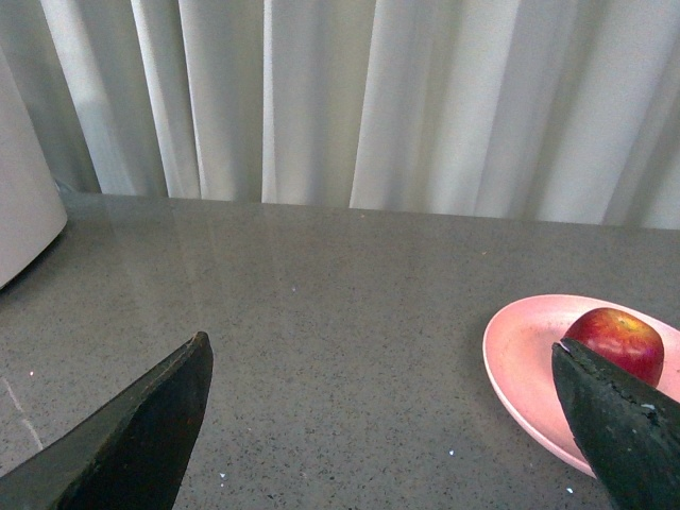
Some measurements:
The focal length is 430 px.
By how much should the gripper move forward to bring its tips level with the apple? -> 20 centimeters
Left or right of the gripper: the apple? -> right
